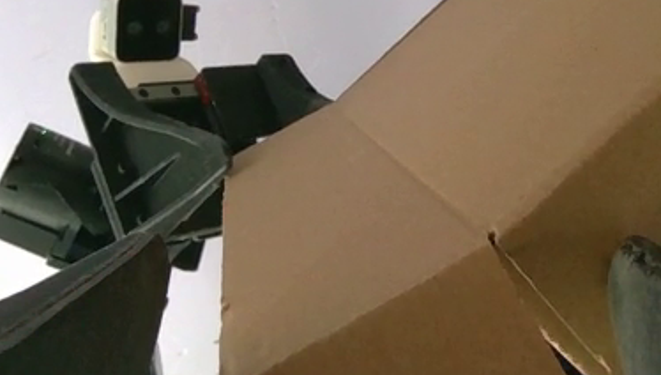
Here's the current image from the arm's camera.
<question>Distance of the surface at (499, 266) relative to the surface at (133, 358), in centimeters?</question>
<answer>about 6.6cm</answer>
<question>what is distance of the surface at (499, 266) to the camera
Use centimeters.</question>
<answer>about 13.8cm</answer>
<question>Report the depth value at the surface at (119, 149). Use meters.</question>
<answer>about 0.395m</answer>
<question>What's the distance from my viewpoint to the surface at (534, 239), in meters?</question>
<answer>about 0.141m</answer>
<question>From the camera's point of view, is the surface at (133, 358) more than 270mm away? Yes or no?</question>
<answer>no</answer>
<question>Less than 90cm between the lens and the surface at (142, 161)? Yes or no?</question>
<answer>yes</answer>
